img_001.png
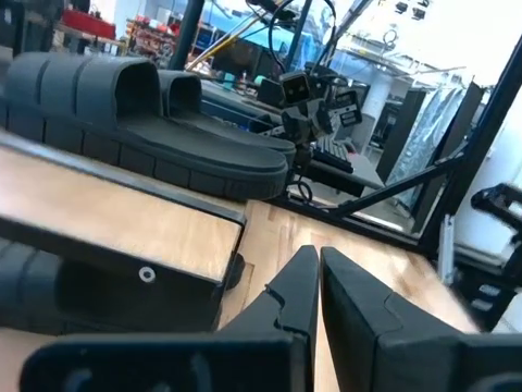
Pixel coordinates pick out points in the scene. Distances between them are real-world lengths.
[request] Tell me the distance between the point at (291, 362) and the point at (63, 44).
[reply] 160.2 inches
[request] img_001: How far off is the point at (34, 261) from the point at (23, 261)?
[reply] 0.3 inches
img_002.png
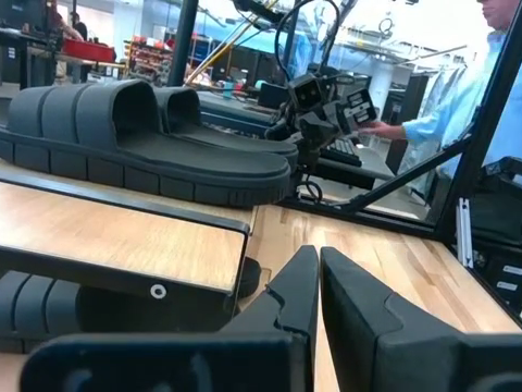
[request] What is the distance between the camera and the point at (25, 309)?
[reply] 11.1 inches
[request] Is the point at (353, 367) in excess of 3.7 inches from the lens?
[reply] no
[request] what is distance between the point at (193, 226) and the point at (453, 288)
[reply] 18.7 inches
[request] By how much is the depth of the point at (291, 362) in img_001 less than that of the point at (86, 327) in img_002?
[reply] 9.8 inches
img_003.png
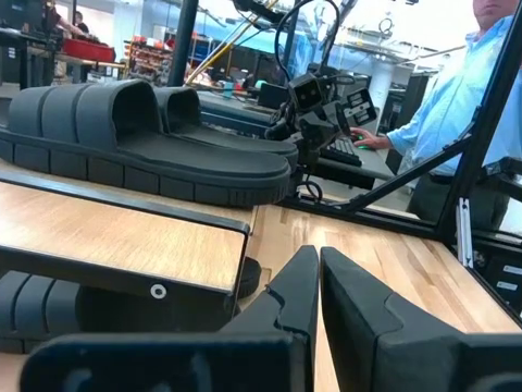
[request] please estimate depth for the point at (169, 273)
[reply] 6.9 inches
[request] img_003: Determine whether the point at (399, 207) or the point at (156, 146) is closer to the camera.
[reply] the point at (156, 146)
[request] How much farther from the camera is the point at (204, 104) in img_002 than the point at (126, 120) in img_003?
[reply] 30.0 inches
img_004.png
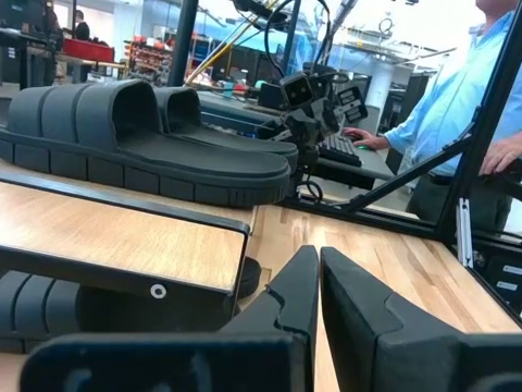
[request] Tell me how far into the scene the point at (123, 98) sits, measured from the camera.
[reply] 11.1 inches
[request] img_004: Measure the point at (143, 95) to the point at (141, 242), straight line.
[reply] 6.6 inches
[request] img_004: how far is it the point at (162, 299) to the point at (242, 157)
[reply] 6.3 inches
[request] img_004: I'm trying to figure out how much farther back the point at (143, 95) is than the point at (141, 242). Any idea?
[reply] 4.7 inches
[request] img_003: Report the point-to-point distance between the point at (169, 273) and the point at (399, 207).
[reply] 28.5 inches
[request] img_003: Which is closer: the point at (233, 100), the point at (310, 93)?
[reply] the point at (310, 93)
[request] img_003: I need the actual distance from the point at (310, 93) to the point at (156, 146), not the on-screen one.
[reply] 12.5 inches
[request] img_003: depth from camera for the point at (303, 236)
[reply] 24.0 inches
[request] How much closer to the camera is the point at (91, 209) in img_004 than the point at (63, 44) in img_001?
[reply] 124.7 inches
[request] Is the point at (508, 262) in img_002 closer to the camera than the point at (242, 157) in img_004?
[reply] no
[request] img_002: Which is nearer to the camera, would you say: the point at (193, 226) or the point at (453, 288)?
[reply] the point at (193, 226)
